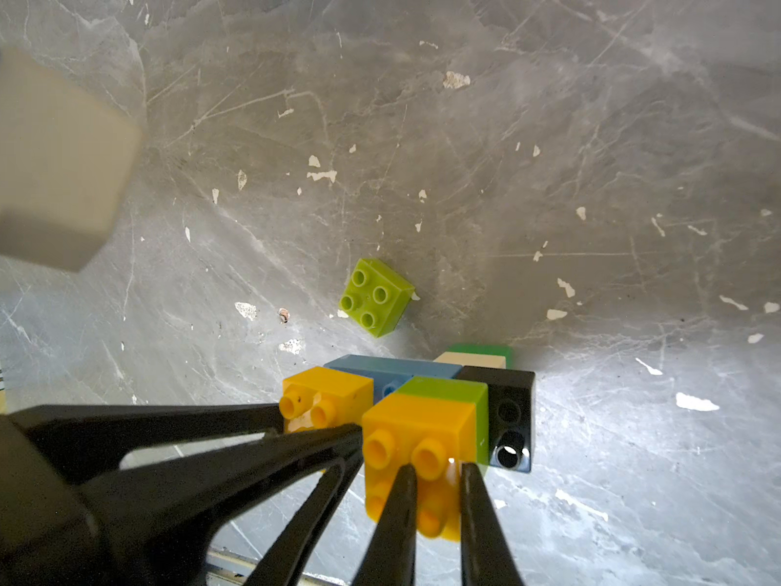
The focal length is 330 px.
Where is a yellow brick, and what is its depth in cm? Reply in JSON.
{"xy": [326, 397], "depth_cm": 12.4}
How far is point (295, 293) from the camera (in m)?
0.21
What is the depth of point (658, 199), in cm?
14.4
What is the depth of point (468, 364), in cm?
15.2
